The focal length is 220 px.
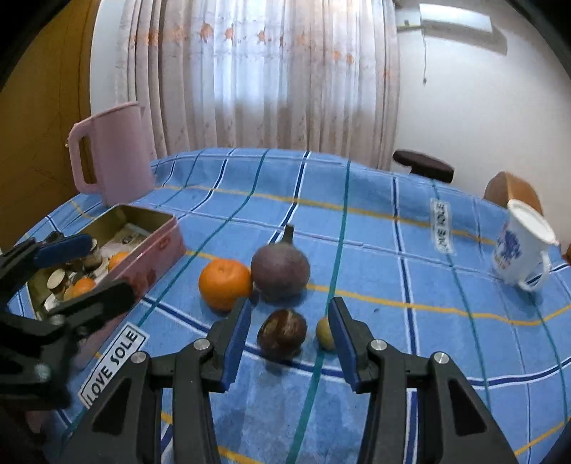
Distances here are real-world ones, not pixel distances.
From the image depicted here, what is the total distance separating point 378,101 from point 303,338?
85.88 inches

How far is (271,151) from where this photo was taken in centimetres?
38.4

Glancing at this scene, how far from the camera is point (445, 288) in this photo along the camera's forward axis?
0.632 ft

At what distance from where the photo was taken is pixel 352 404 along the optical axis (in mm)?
113

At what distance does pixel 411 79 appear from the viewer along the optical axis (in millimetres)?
1536

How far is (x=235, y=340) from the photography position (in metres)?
0.082

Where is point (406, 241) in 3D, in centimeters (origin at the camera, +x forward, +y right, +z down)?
(26.1, 15.8, -0.6)

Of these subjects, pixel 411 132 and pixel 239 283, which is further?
pixel 411 132

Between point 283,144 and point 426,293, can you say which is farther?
point 283,144

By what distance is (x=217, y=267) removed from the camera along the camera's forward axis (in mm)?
174

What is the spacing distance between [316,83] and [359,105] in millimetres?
602

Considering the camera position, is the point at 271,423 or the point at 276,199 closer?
the point at 271,423

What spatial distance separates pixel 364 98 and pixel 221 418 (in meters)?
2.135

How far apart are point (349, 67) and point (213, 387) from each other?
194.0 cm

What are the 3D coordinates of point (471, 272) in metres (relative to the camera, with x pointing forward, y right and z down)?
(0.210, 0.241, 0.035)

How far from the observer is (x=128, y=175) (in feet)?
1.146

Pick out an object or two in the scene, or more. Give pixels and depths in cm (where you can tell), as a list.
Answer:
- blue checked tablecloth (375, 250): 24.5 cm
- round orange tangerine (225, 284): 16.6 cm
- white printed mug (521, 250)
- small yellow-green fruit (326, 334)
- dark brown glossy round fruit (282, 334): 13.2 cm
- pink plastic jug (114, 150): 30.5 cm

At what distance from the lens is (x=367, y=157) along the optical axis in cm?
188.3
